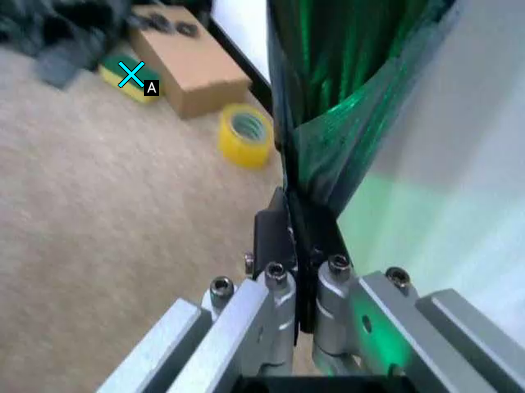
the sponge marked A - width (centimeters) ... 7
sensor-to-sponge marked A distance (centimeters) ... 57
